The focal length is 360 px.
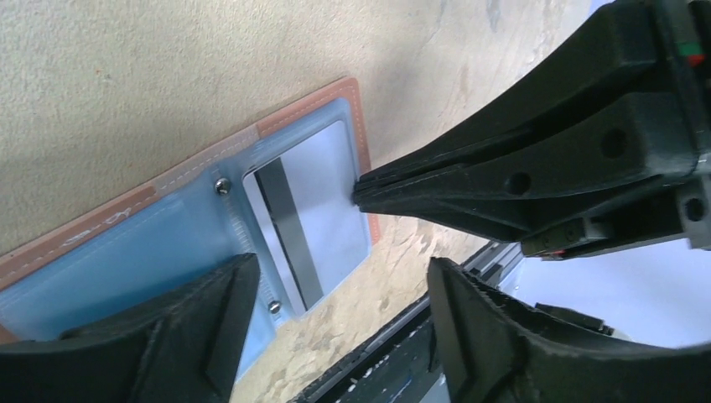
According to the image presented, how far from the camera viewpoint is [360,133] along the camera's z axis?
0.633 feet

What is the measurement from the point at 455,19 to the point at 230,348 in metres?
0.231

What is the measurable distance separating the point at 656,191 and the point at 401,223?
0.166 m

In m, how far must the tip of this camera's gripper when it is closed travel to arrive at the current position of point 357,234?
0.052

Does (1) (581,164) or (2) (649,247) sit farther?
(2) (649,247)

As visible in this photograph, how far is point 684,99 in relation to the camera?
9.0 cm

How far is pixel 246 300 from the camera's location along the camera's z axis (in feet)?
0.463

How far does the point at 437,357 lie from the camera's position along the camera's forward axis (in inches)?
15.99

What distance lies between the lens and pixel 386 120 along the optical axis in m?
0.210

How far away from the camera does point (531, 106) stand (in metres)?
0.121

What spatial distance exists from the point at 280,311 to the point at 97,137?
0.367ft

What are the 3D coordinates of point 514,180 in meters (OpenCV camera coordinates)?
(0.054, -0.008, 0.127)

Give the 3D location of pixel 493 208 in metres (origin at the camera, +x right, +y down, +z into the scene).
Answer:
(0.058, 0.002, 0.158)

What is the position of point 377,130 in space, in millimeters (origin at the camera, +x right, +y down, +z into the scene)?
(10, -41, 206)

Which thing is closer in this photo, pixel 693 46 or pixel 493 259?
pixel 693 46

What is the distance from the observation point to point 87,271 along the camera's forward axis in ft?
0.337

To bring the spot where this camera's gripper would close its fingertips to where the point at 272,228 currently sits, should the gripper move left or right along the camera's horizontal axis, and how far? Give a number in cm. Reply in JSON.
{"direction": "left", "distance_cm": 2.9}

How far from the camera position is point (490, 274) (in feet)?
1.623

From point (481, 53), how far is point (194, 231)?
25.4 centimetres

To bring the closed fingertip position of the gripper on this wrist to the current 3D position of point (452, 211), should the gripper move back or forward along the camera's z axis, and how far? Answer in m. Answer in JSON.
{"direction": "forward", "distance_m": 0.028}

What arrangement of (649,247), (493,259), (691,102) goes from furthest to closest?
(649,247) → (493,259) → (691,102)

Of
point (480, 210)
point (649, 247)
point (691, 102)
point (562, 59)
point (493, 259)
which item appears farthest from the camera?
point (649, 247)

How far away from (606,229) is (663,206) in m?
0.019

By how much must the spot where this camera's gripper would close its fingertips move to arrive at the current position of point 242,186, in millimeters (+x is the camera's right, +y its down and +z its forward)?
(-36, -31, -14)

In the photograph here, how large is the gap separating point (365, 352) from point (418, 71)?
0.213 metres

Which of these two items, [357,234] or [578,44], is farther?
[357,234]

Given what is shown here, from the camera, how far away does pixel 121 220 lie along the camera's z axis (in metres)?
0.114
